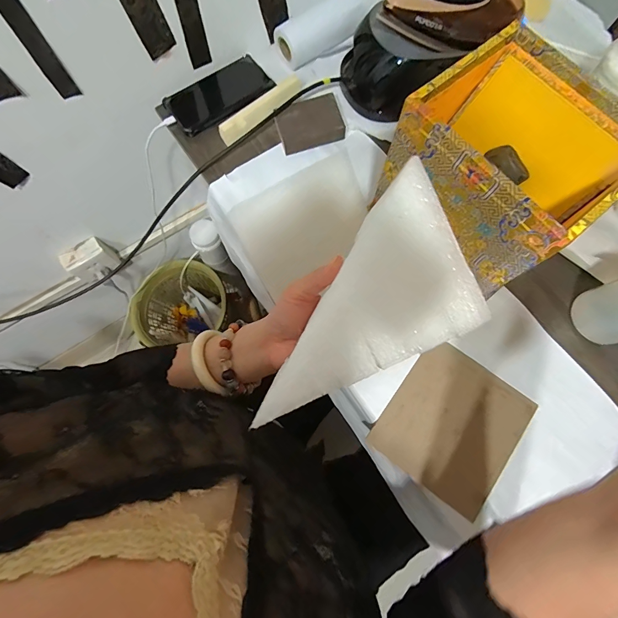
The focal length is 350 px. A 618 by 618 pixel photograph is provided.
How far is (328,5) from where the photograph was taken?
571mm

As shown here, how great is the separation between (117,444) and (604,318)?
545mm

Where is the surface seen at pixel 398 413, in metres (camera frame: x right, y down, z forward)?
(0.114, 0.133, 0.450)

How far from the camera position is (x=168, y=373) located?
38.2cm

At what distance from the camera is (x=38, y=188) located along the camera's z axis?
1.960ft

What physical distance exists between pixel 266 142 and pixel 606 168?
1.458 feet

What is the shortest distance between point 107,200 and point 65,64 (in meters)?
0.236

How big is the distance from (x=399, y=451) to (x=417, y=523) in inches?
4.91

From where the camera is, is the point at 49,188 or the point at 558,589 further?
the point at 49,188

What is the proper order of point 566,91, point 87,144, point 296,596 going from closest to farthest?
point 296,596 < point 566,91 < point 87,144

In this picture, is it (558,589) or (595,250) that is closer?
(558,589)

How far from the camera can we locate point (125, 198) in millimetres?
688

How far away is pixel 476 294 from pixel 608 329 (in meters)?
0.358

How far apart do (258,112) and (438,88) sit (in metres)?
0.312

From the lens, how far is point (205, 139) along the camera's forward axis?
0.550 meters

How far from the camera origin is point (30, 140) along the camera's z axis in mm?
532

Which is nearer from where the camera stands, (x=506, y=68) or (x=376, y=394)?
(x=506, y=68)

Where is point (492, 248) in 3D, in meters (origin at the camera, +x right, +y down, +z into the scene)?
(0.178, -0.059, 0.340)

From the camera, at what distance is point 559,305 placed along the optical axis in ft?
1.596

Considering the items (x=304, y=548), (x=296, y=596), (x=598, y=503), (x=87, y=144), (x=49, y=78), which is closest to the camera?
(x=598, y=503)

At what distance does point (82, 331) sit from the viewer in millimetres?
1073

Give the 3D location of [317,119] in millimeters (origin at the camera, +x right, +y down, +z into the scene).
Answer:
(12, -295, 546)

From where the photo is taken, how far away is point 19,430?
21.1cm
